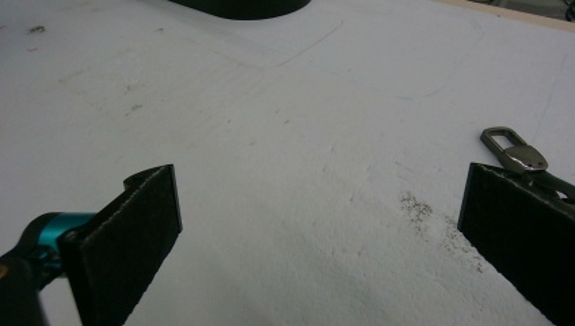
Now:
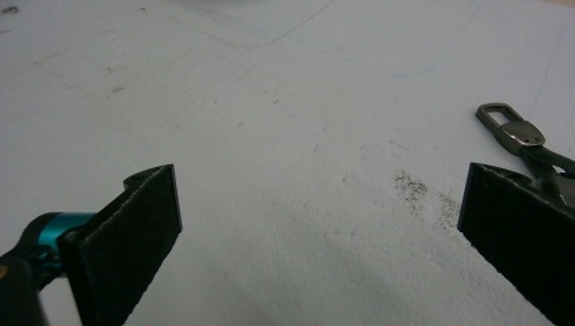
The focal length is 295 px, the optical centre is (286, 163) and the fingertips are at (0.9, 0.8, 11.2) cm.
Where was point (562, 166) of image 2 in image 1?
[564, 192]
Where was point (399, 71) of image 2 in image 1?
[405, 93]
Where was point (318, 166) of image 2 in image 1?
[326, 186]
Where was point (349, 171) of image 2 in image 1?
[356, 191]
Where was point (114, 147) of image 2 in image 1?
[132, 163]
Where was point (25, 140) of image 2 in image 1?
[48, 154]
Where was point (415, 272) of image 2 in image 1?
[420, 292]
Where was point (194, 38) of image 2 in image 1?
[209, 59]
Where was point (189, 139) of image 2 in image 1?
[203, 156]
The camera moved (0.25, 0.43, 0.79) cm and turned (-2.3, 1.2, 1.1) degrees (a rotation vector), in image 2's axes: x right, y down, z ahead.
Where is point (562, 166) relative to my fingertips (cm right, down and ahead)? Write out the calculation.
In image 1: (564, 192)
Lens distortion: small, but there's too little parallax to triangulate reliably
Depth by eye ~ 15.0 cm
Right of the camera ~ 14.2 cm
Down from the camera ~ 0.1 cm
Offset = (right, down, depth) - fingertips = (14.2, 0.1, 15.0) - (0.9, 0.8, 11.2) = (13.3, -0.7, 3.8) cm
Between the fingers? no
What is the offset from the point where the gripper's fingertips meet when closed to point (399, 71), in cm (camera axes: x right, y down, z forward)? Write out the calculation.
In image 1: (405, 93)
Lens distortion: small
Corrected for the turn = (405, 93) rotated by (2.3, -1.2, -1.1) degrees = (398, 79)
Parallax in y = 79 - 71 = 8 px, too small to triangulate
Depth by eye ~ 23.0 cm
Right of the camera = (x - centre x) * depth / focal length = (399 - 286) * 23.0 / 295 = 8.8 cm
Down from the camera = (y - centre y) * depth / focal length = (71 - 163) * 23.0 / 295 = -7.2 cm
Offset = (right, down, depth) - fingertips = (8.8, -7.2, 23.0) - (0.9, 0.8, 11.2) = (7.9, -8.0, 11.8) cm
Between the fingers? no
